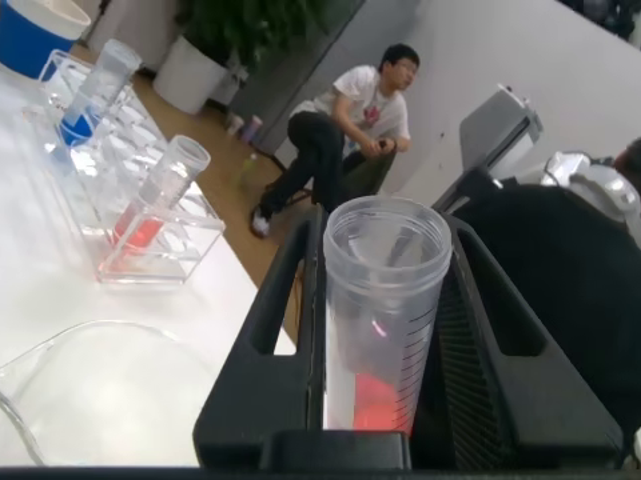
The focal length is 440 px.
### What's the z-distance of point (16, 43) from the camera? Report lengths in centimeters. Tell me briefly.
The distance between the lens and point (16, 43) is 47.2 centimeters.

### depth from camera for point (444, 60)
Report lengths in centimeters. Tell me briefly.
The range from the camera to point (444, 60) is 318.7 centimeters.

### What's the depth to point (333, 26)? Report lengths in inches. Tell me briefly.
Point (333, 26) sits 119.1 inches from the camera.

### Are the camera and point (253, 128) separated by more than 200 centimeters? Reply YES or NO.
YES

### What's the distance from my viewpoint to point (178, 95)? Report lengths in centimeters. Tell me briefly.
The estimated depth of point (178, 95) from the camera is 293.7 centimeters.

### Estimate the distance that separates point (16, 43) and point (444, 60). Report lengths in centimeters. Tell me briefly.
As the crow flies, point (16, 43) to point (444, 60) is 319.3 centimeters.

